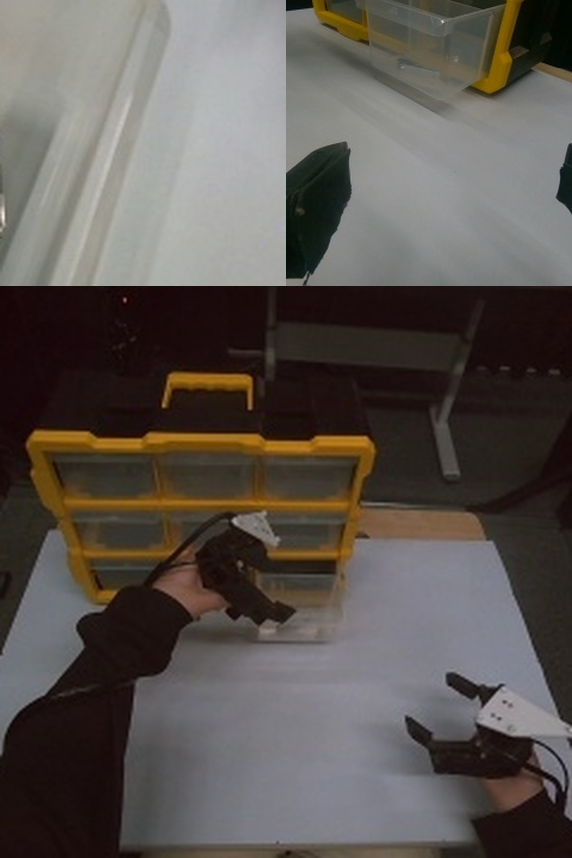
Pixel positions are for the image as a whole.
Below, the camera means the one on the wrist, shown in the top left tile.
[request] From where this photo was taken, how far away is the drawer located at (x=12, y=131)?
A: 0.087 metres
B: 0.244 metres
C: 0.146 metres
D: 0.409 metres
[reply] B
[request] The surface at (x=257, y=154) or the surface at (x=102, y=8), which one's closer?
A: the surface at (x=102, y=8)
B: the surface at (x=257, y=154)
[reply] A
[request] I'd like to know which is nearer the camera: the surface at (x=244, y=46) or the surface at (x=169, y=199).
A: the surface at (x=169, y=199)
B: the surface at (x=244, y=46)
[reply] A
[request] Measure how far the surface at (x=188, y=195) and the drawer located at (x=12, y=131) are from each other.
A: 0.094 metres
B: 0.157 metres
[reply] A
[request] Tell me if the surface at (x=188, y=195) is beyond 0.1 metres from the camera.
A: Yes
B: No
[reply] A
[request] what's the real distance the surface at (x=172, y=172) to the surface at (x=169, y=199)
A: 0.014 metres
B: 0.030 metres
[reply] A
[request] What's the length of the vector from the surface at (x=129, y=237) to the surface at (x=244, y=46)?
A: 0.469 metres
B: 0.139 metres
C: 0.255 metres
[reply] B
